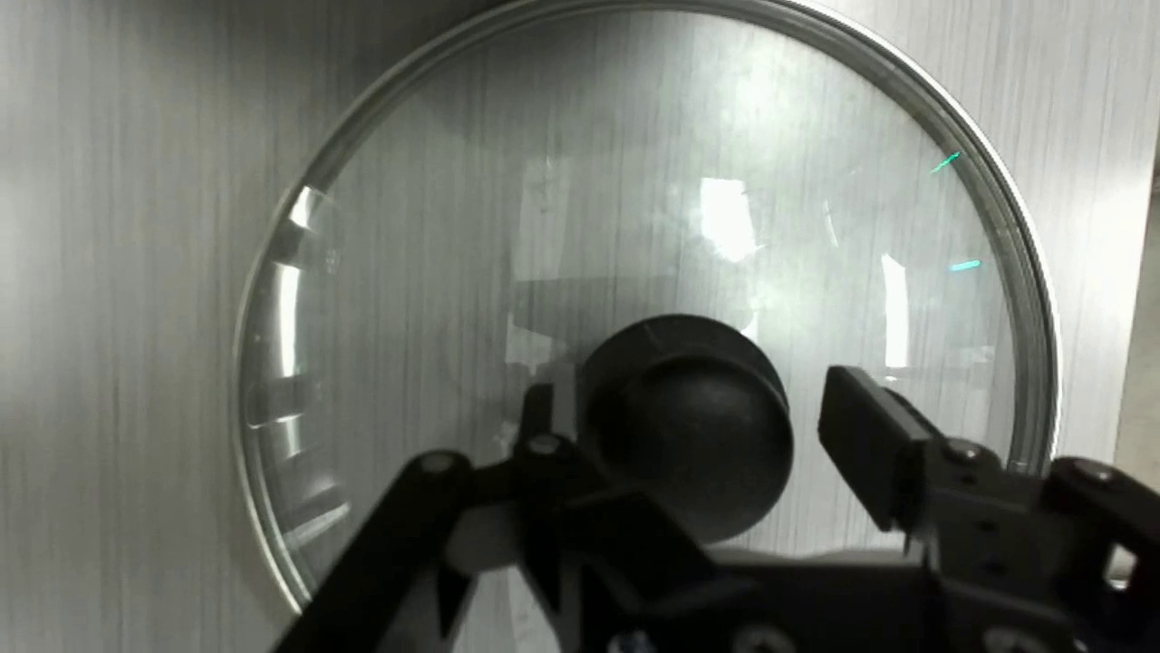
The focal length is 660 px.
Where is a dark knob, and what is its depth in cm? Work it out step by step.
Pixel: (697, 444)
Endpoints: (595, 353), (786, 483)
Apparent size = √((786 − 595)² + (483 − 353)²) = 231 px
Physical size ≈ 5.8 cm
Distance from the camera = focal length × physical size / apparent size = 660 × 5.8 / 231 = 16.6 cm
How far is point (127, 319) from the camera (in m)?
0.202
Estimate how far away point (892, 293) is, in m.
0.212
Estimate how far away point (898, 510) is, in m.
0.133
